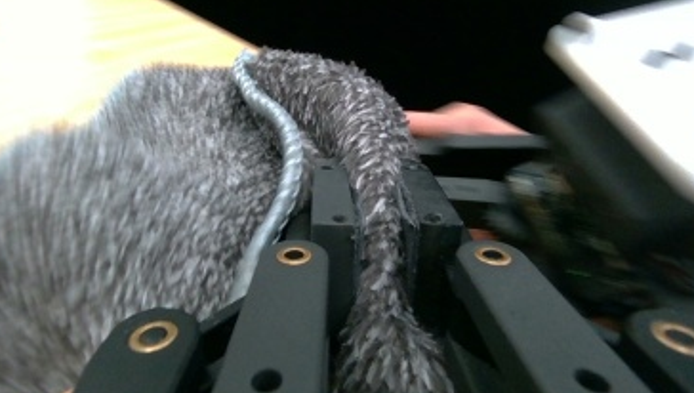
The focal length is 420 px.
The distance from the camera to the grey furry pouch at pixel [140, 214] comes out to 0.113 m.
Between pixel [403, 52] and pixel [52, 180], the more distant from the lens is pixel [403, 52].
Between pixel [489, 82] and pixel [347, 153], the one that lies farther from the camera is pixel [489, 82].
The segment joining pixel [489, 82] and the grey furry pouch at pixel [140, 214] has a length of 0.928 m.
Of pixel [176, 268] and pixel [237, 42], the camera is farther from pixel [237, 42].
